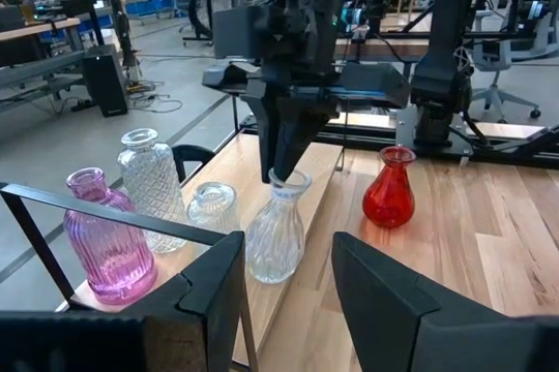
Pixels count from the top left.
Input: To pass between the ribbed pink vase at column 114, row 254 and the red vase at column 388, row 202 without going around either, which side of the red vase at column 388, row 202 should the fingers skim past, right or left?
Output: Left.
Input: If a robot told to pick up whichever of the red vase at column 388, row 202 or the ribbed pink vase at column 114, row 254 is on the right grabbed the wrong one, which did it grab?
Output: The ribbed pink vase.
